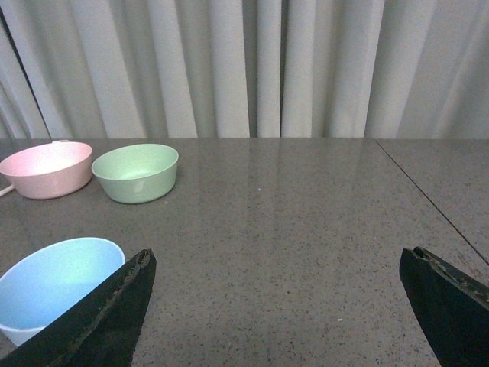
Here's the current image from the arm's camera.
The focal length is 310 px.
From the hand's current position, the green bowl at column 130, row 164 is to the left.
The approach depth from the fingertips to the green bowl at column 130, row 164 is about thirty-six centimetres.
